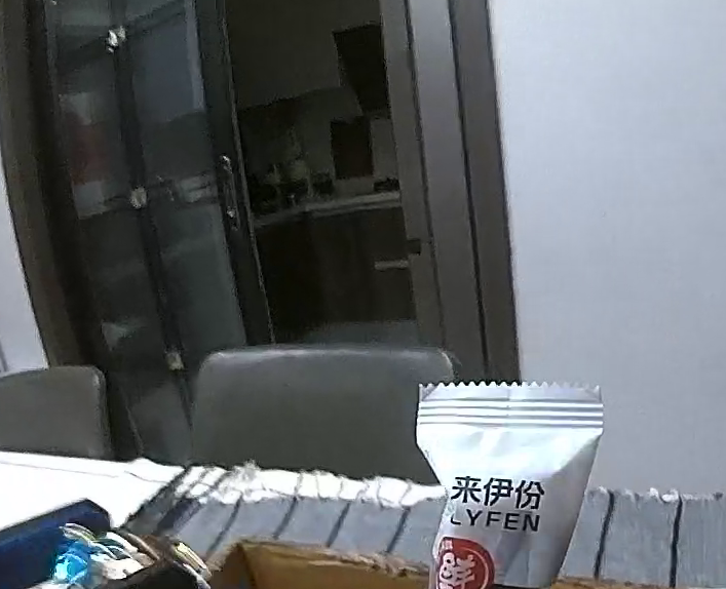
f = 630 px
Operator: What's the camera's distance to the spot at pixel [43, 329]?
[A] 1.96 metres [B] 3.31 metres [C] 1.16 metres [D] 5.58 metres
Robot: A
Operator: the depth at the spot at pixel [301, 65]?
[A] 3.64 metres [B] 5.69 metres [C] 8.87 metres [D] 2.34 metres
Robot: A
Operator: Range to the spot at pixel [237, 182]?
[A] 0.81 metres [B] 1.63 metres
Robot: B
